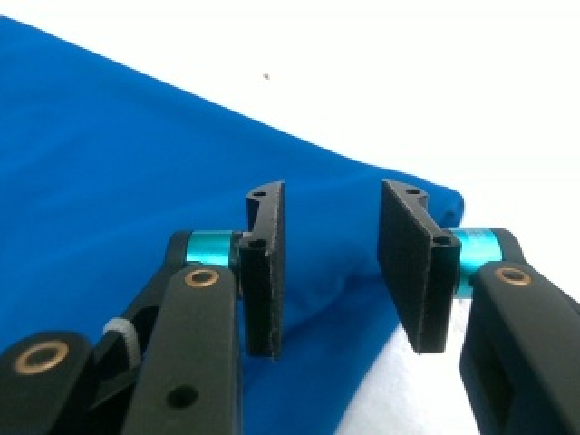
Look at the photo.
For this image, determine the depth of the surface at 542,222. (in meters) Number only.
0.149
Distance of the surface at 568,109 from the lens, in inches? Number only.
6.9
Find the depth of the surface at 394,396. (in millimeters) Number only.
126
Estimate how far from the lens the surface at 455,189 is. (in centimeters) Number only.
16.2
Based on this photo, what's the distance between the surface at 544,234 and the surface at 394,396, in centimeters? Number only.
8.3
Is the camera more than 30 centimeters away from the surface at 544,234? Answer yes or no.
no
